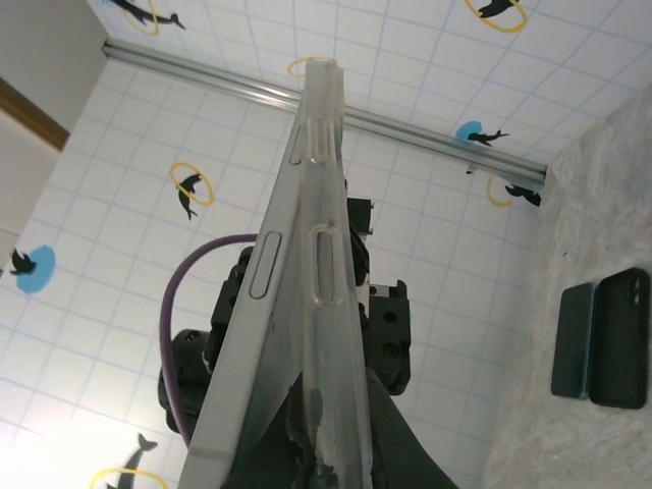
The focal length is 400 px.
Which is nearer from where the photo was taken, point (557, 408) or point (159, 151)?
point (557, 408)

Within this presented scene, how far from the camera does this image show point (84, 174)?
800 mm

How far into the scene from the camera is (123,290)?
2.479ft

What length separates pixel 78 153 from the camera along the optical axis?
808 mm

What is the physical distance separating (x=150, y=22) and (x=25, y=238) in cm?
48.2

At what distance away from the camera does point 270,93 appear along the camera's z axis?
0.826 meters

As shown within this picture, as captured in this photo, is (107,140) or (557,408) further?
(107,140)

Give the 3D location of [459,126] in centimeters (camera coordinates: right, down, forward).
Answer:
(25.4, -23.1, 77.6)

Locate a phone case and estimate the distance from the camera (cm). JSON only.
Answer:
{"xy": [331, 306], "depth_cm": 8.1}

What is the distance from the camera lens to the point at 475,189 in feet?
2.706

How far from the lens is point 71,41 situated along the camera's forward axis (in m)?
1.759

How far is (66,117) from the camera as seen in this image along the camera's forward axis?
2023 mm

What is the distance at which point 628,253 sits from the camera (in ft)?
1.543

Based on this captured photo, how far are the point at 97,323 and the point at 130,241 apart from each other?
0.164 metres

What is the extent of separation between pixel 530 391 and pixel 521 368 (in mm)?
52

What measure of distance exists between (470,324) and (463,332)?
0.070 ft

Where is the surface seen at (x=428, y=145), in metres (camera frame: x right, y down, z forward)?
(0.202, -0.205, 0.816)

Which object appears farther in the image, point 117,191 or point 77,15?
point 77,15
